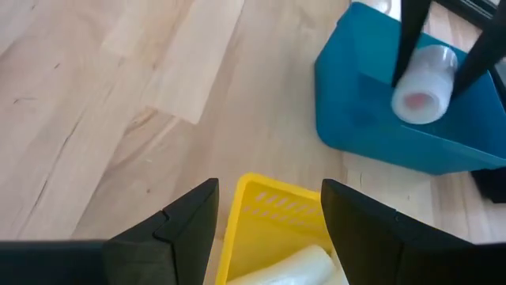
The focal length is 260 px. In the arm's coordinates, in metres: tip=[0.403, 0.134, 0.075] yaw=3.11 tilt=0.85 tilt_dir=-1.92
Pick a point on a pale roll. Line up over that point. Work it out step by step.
Pale roll: at (288, 267)
Going straight down, the gripper lands at: (225, 218)
Gap right in the picture ≈ 0.037 m
Gap up in the picture ≈ -0.032 m
Picture right, in the arm's axes = (cos(yaw), sin(yaw)) = (cos(3.11), sin(3.11)) = (-1.000, 0.032)
Picture up, in the arm's axes = (-sin(yaw), cos(yaw)) = (-0.032, -1.000)
Move = gap right · picture right + gap up · picture up = 0.037 · (-1.000, 0.032) + (-0.032) · (-0.032, -1.000) = (-0.036, 0.033) m
New position = tip + move = (0.403, 0.134) + (-0.036, 0.033) = (0.367, 0.167) m
Distance to move = √((-0.036)² + 0.033²) = 0.049 m
Lined up already (within 0.02 m)? 0.049 ≥ 0.02, so no
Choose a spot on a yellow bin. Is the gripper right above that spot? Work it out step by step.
Yellow bin: at (261, 214)
Going straight down, the gripper lands at: (225, 218)
Gap right in the picture ≈ 0.022 m
Gap up in the picture ≈ 0.002 m
Picture right, in the arm's axes = (cos(yaw), sin(yaw)) = (cos(3.11), sin(3.11)) = (-1.000, 0.032)
Picture up, in the arm's axes = (-sin(yaw), cos(yaw)) = (-0.032, -1.000)
Move = gap right · picture right + gap up · picture up = 0.022 · (-1.000, 0.032) + 0.002 · (-0.032, -1.000) = (-0.022, -0.001) m
New position = tip + move = (0.403, 0.134) + (-0.022, -0.001) = (0.381, 0.133) m
Distance to move = √((-0.022)² + (-0.001)²) = 0.022 m
Lined up (within 0.02 m)? 0.022 ≥ 0.02, so no
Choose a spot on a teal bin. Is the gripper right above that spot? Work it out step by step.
Teal bin: at (371, 112)
Going straight down, the gripper lands at: (225, 218)
Gap right in the picture ≈ 0.090 m
Gap up in the picture ≈ 0.071 m
Picture right, in the arm's axes = (cos(yaw), sin(yaw)) = (cos(3.11), sin(3.11)) = (-1.000, 0.032)
Picture up, in the arm's axes = (-sin(yaw), cos(yaw)) = (-0.032, -1.000)
Move = gap right · picture right + gap up · picture up = 0.090 · (-1.000, 0.032) + 0.071 · (-0.032, -1.000) = (-0.092, -0.068) m
New position = tip + move = (0.403, 0.134) + (-0.092, -0.068) = (0.311, 0.066) m
Distance to move = √((-0.092)² + (-0.068)²) = 0.114 m
Lined up (within 0.02 m)? 0.114 ≥ 0.02, so no
